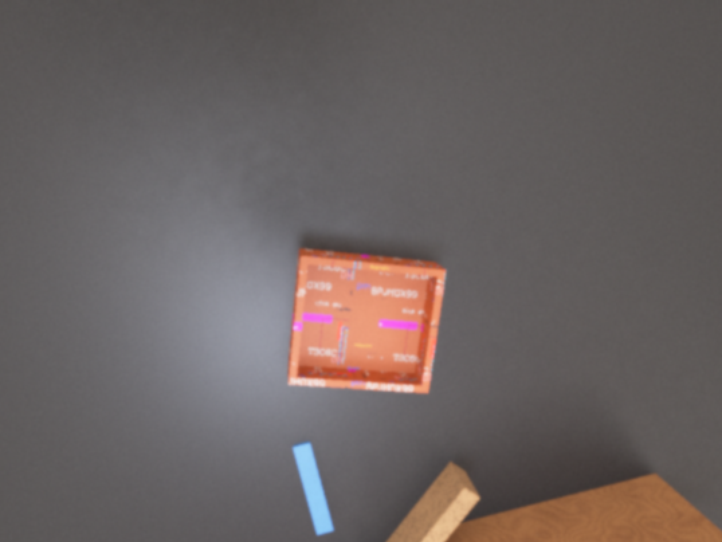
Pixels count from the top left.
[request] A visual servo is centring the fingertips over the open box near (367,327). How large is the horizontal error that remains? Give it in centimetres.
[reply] 2.9
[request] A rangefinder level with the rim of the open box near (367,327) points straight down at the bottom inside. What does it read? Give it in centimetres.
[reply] 2.5
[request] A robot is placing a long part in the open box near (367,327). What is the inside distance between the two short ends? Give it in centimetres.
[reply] 7.9
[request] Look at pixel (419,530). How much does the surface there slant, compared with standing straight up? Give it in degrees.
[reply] 0
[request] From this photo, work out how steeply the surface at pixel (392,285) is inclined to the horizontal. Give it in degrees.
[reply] 0
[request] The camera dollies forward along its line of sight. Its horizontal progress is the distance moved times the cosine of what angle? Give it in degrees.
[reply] 77
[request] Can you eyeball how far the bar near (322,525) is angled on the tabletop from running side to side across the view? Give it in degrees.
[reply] 77
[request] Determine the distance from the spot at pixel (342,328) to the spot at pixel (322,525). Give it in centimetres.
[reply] 14.2
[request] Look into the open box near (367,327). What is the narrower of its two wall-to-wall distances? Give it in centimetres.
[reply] 7.1
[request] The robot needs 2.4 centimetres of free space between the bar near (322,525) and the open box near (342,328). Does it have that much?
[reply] yep
